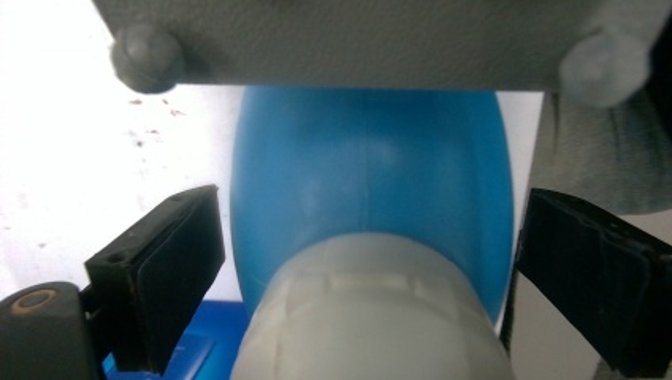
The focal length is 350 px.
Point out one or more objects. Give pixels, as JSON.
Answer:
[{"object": "white cap", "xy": [373, 317]}, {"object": "bottle", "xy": [373, 176]}]

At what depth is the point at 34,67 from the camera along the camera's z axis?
24.9 cm

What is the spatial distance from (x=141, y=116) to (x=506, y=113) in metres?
0.262

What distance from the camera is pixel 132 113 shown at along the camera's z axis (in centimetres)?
25.6

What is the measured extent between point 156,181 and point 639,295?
0.293 meters

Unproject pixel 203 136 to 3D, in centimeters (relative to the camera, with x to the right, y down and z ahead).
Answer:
(-10.0, -4.0, 25.8)

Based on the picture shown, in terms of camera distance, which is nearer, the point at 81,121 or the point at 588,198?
the point at 81,121

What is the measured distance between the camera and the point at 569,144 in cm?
35.4

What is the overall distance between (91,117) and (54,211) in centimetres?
9.8

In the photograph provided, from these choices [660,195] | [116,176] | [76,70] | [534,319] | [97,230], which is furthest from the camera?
[534,319]

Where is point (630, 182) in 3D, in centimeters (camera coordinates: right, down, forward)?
(30.4, -0.8, 35.3)

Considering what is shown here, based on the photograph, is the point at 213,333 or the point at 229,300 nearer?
the point at 213,333

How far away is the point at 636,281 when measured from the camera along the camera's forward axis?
61mm

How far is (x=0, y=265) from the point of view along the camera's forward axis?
320 mm

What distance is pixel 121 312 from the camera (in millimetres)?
62

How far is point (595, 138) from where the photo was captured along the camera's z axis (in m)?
0.346

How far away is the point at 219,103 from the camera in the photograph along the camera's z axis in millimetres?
248

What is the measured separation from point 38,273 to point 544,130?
51.9cm
